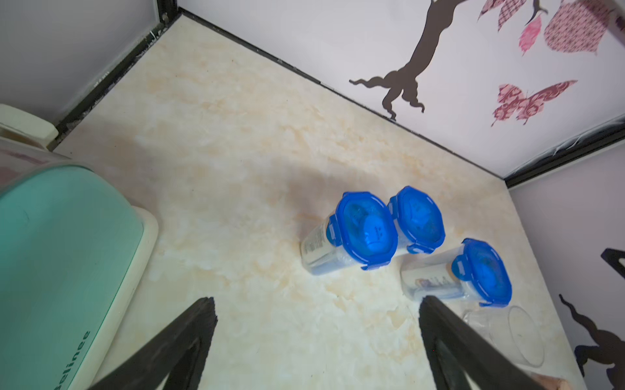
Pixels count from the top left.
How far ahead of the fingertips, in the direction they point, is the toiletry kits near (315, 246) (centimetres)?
17.0
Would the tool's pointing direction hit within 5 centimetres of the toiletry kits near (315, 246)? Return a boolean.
False
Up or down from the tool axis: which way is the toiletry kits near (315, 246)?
down
